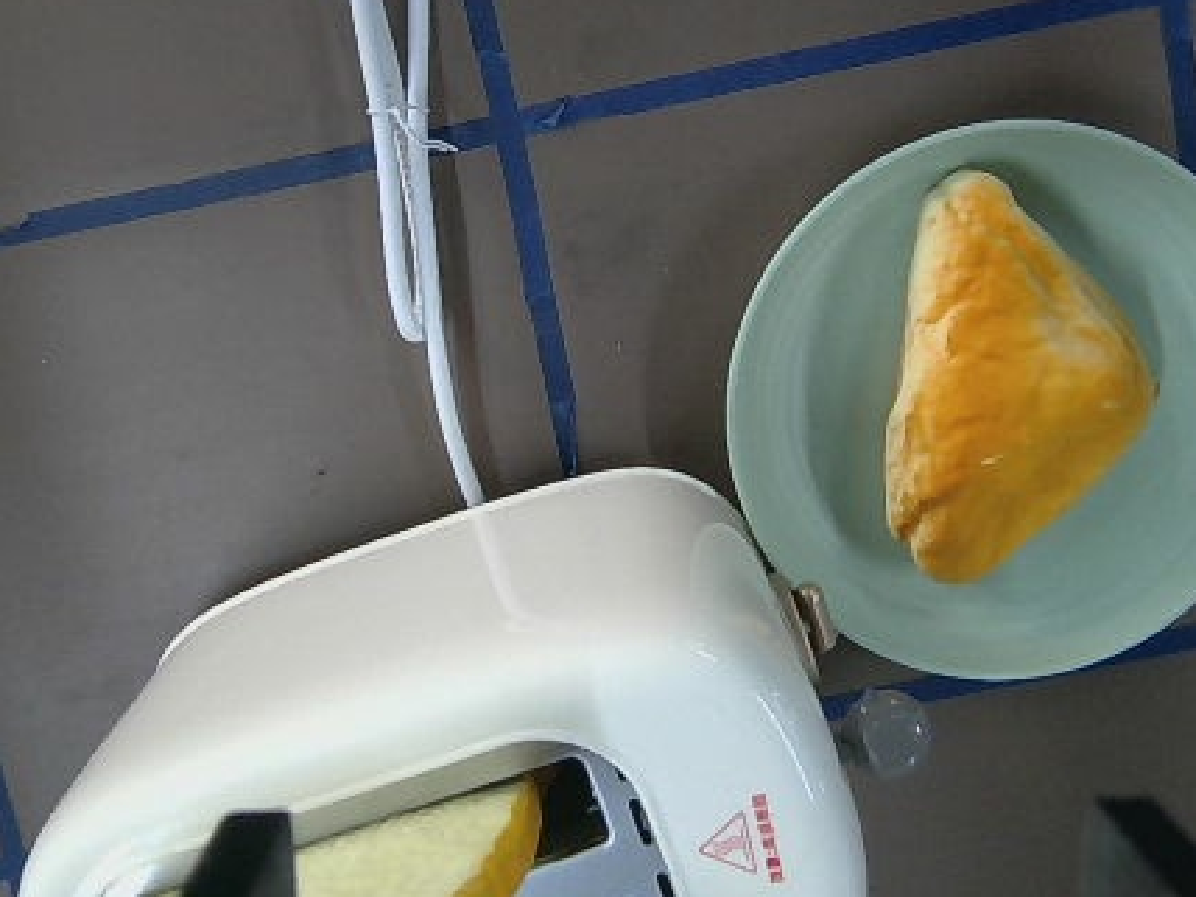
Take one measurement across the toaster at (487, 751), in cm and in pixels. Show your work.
Real size ≈ 19.7 cm
Edges: (99, 751), (834, 751)
Size in the image = 834 - 99 = 735 px
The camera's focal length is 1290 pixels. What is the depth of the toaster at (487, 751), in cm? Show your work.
Distance from the camera = focal length · real size / size in the image = 1290 · 19.7 / 735 = 34.6 cm
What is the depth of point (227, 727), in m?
0.338
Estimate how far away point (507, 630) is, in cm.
35.1
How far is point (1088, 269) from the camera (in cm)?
46.4
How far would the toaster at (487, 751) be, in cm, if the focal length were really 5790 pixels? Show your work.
Distance from the camera = focal length · real size / size in the image = 5790 · 19.7 / 735 = 155.2 cm
